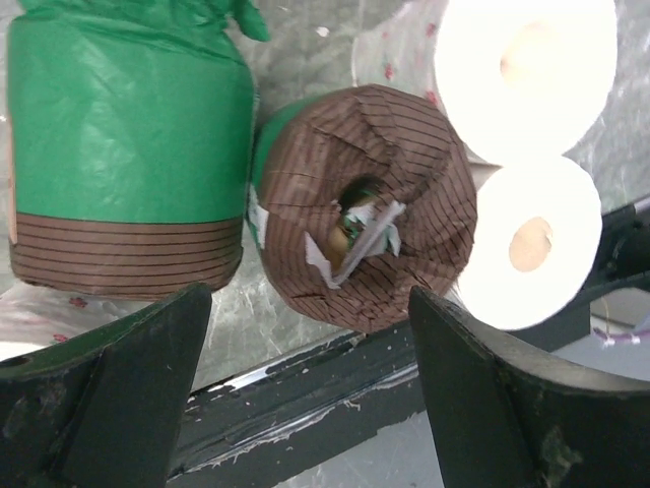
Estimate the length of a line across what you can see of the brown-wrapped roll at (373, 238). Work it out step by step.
True size ≈ 10.7 cm
Edges: (328, 95), (399, 320)
Size in the image = √((399 - 328)² + (320 - 95)²) = 236 px
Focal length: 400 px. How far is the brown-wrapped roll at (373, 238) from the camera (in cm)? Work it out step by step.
Distance from the camera = focal length × true size / size in the image = 400 × 10.7 / 236 = 18.1 cm
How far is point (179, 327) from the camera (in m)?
0.12
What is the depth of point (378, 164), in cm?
18.6
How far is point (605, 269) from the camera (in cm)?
39.0
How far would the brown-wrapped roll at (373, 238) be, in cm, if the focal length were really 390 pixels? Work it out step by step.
Distance from the camera = focal length × true size / size in the image = 390 × 10.7 / 236 = 17.7 cm
